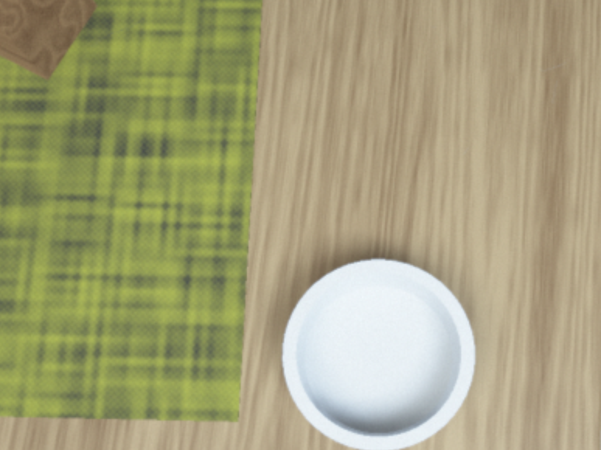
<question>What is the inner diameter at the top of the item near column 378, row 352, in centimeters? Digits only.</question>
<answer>5.7</answer>
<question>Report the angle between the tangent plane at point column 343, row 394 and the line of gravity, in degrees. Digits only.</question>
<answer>90</answer>
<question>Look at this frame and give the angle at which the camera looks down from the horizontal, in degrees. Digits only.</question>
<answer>72</answer>
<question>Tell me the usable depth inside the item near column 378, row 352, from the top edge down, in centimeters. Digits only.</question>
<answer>1.6</answer>
